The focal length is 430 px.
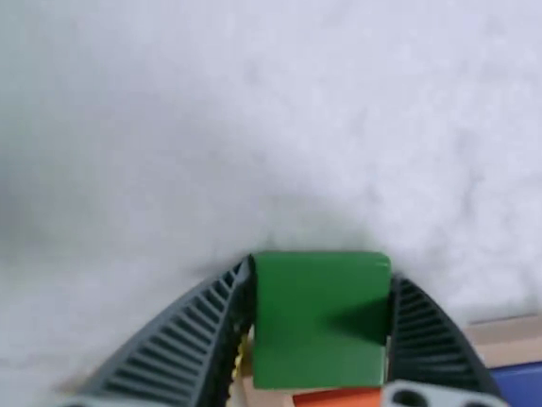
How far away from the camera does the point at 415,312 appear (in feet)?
0.35

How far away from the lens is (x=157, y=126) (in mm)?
110

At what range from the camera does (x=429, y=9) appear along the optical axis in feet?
0.32

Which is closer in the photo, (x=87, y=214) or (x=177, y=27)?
(x=177, y=27)

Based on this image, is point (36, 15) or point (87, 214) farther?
point (87, 214)

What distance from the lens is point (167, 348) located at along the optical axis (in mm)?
95

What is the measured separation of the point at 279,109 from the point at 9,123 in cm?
7.0

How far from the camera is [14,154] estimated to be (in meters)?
0.11

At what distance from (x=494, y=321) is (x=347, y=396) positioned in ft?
0.16

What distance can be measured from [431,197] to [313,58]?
0.162 ft

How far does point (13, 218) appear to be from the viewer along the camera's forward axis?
0.12 meters

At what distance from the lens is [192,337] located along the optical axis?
9.7 centimetres

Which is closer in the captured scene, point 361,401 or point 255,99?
point 255,99

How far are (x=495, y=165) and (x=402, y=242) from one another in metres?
0.03

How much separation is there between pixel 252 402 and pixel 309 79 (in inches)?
3.81

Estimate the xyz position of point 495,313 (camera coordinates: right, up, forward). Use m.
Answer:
(0.067, -0.033, 0.130)

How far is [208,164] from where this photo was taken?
114mm

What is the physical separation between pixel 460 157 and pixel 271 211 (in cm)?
5.1

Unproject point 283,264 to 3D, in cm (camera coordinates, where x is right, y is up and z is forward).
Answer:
(0.3, -1.6, 11.4)

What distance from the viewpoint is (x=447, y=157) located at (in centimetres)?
11.1

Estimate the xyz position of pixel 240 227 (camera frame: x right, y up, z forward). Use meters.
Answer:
(-0.009, -0.007, 0.120)
